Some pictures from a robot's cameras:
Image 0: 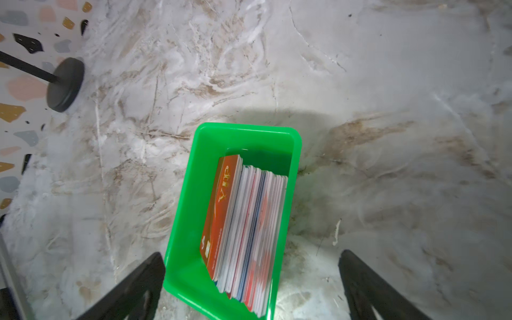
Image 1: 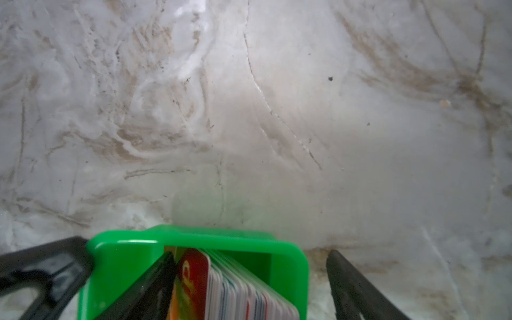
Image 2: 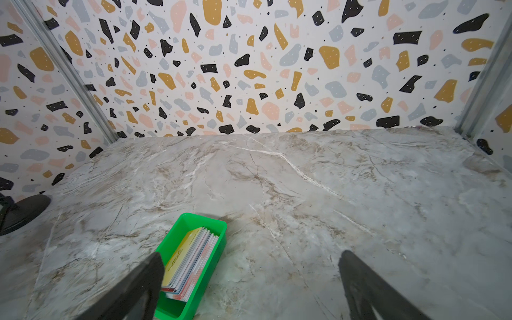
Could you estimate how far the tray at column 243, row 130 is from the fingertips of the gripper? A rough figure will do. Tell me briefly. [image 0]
approx 9 cm

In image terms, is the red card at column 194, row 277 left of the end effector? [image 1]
yes

